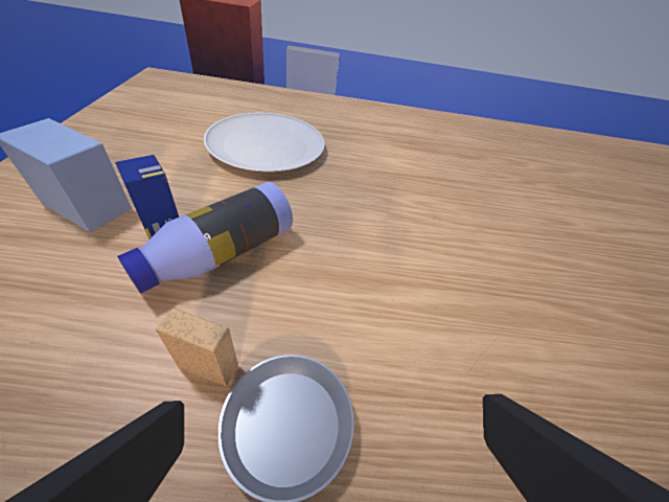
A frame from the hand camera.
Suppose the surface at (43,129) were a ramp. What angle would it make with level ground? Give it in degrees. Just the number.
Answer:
0
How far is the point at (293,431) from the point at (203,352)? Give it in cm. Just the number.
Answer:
7.0
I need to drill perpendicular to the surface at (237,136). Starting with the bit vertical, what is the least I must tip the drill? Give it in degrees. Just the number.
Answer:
1
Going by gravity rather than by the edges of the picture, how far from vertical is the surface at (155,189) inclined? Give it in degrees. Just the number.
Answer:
0
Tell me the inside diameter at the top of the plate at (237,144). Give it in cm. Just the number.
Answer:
14.2
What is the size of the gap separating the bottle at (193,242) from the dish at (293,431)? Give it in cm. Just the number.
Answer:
8.3
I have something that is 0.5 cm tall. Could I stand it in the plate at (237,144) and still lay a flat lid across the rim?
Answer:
Yes.
